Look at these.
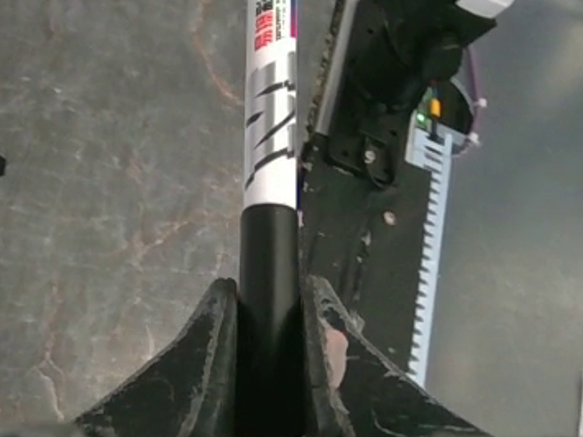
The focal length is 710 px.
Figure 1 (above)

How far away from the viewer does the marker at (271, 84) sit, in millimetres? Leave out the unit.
140
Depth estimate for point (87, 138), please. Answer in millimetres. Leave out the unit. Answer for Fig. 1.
515
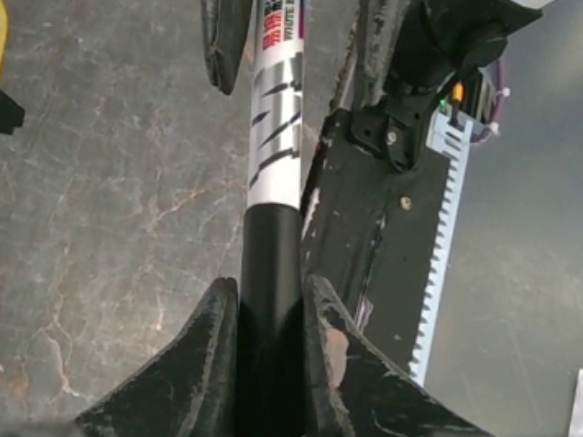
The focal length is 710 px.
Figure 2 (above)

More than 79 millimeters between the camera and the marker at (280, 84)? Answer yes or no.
yes
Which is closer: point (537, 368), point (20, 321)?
point (20, 321)
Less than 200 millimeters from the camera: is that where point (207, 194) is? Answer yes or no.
no
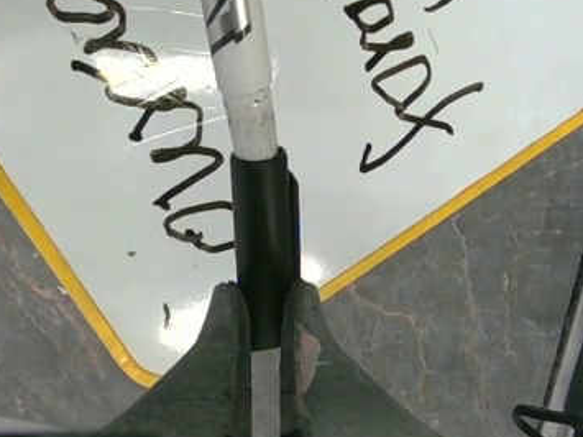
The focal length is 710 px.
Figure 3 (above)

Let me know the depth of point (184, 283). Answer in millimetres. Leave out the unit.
271
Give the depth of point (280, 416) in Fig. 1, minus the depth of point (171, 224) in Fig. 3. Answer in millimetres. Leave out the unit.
-146
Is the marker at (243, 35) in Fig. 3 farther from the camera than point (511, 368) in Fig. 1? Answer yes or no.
no
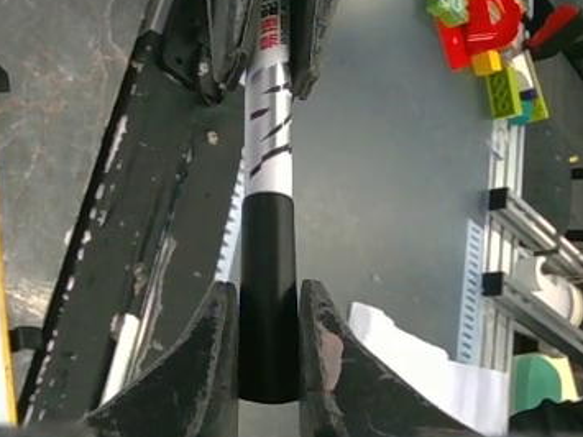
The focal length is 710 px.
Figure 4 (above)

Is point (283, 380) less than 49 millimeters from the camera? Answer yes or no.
no
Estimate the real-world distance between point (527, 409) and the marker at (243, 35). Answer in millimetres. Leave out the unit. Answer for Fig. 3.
462
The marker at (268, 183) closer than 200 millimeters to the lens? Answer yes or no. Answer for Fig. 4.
yes
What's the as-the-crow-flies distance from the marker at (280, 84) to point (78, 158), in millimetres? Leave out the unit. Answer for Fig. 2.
358
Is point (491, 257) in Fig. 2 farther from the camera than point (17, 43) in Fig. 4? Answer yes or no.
yes
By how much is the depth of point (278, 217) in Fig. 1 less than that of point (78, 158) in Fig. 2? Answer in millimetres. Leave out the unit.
339
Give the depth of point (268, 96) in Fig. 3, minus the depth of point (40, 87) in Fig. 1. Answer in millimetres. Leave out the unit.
-395
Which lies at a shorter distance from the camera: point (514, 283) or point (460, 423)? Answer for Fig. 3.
point (514, 283)
